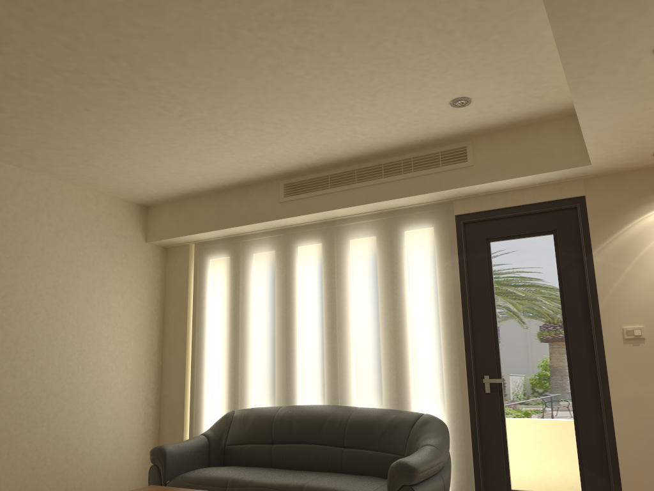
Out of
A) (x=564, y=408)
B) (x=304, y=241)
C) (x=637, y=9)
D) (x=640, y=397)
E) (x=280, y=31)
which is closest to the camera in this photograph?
(x=637, y=9)

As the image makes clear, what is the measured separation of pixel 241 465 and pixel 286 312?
141 cm

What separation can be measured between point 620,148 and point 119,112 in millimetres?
3402

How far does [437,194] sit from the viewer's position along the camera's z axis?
4632mm

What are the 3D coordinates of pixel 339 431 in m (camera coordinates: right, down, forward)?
(0.10, 1.47, 4.47)

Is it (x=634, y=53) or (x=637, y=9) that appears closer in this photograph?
(x=637, y=9)

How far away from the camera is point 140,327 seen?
5.91 meters

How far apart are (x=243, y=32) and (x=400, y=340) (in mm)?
2830

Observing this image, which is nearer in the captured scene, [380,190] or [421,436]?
[421,436]

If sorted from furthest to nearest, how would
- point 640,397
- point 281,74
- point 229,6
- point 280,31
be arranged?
point 640,397, point 281,74, point 280,31, point 229,6

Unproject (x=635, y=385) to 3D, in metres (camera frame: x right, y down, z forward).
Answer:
(2.14, 0.97, 3.93)

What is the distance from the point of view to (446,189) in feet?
14.9

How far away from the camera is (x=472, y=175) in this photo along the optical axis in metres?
4.46

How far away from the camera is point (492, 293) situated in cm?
456

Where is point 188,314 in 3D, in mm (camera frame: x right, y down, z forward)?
(-1481, 742, 6067)

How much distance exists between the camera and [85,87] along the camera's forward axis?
3604 millimetres

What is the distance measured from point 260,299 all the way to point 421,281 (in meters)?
1.67

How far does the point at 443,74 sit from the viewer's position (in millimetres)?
3539

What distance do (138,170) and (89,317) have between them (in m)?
1.50

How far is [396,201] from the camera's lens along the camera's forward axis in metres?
4.82

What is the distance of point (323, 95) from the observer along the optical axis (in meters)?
3.77

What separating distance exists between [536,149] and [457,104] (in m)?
0.78

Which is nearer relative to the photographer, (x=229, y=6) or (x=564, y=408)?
(x=229, y=6)
